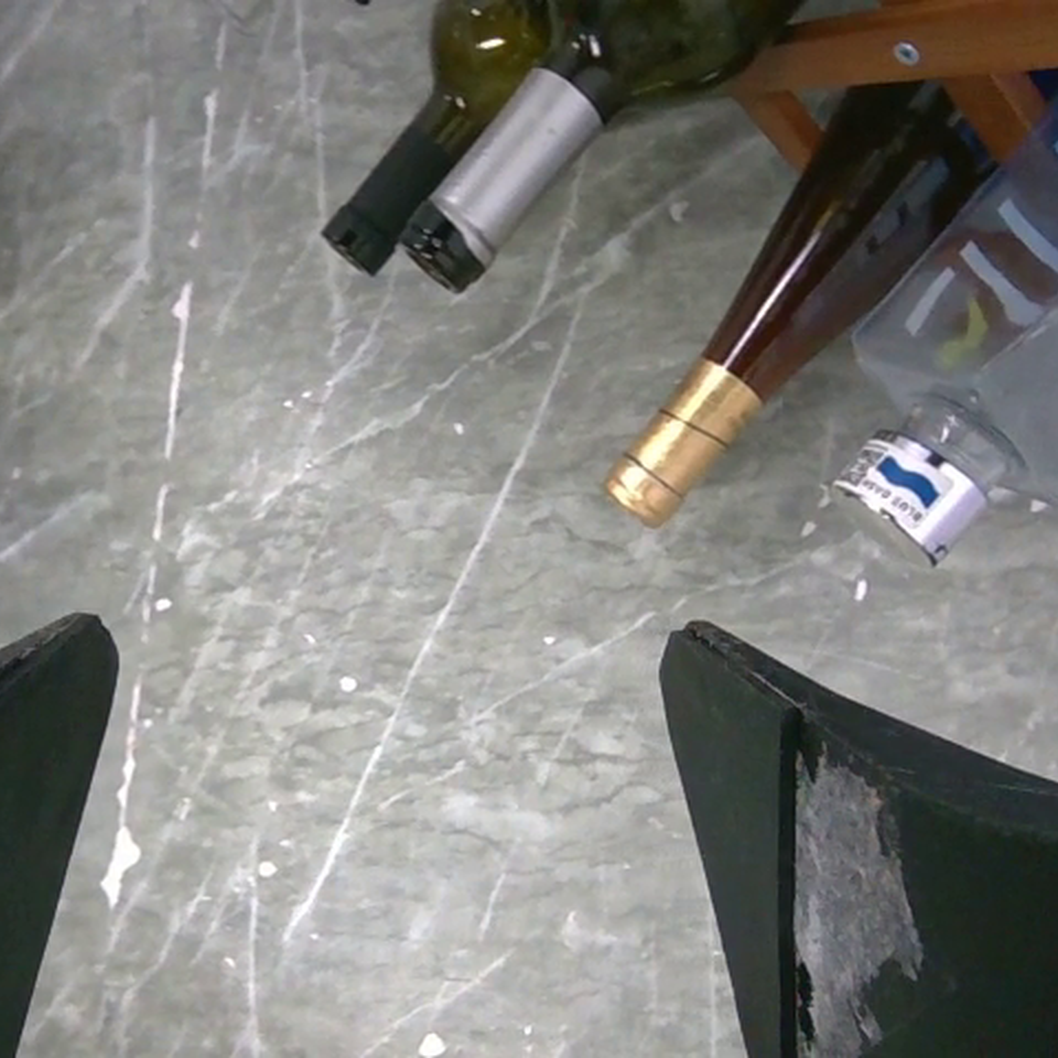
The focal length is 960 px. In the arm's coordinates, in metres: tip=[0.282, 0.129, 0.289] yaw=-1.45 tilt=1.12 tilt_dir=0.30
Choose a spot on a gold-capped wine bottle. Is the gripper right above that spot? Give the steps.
Gold-capped wine bottle: at (794, 309)
Where the gripper would land: (632, 704)
Error right in the picture ≈ 0.074 m
Error up in the picture ≈ 0.133 m
Picture right, in the arm's axes = (cos(yaw), sin(yaw)) = (cos(-1.45), sin(-1.45)) = (0.121, -0.993)
Picture up, in the arm's axes = (-sin(yaw), cos(yaw)) = (0.993, 0.121)
Move = error right × picture right + error up × picture up = 0.074 × (0.121, -0.993) + 0.133 × (0.993, 0.121) = (0.141, -0.057) m
Target = tip + move = (0.282, 0.129) + (0.141, -0.057) = (0.423, 0.072) m
Length of the move = √(0.141² + (-0.057)²) = 0.152 m
Lined up (within 0.02 m)? 0.152 ≥ 0.02, so no
